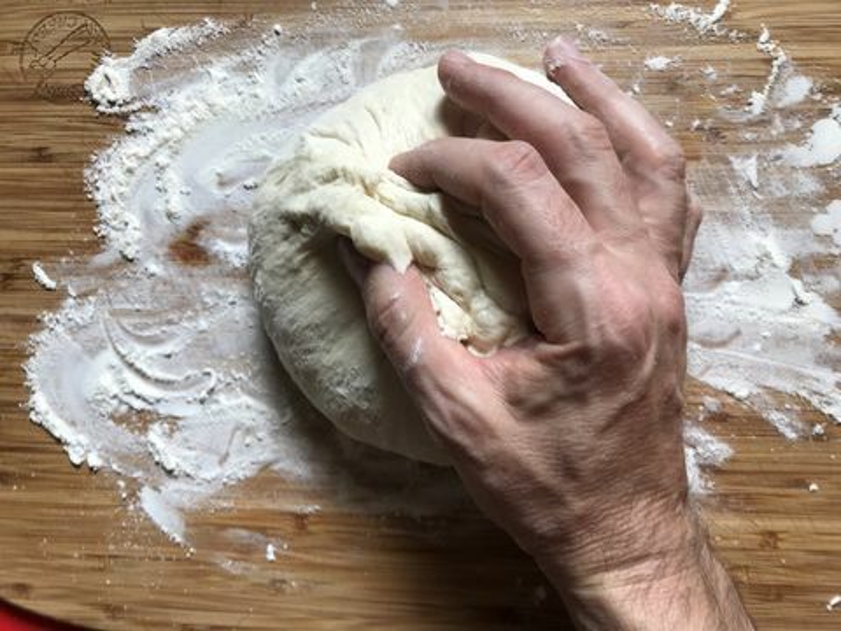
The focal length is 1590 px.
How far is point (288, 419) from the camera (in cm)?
74.7
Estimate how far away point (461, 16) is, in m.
0.775
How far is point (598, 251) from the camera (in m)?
0.634
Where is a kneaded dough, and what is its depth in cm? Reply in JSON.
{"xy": [386, 233], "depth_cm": 65.8}
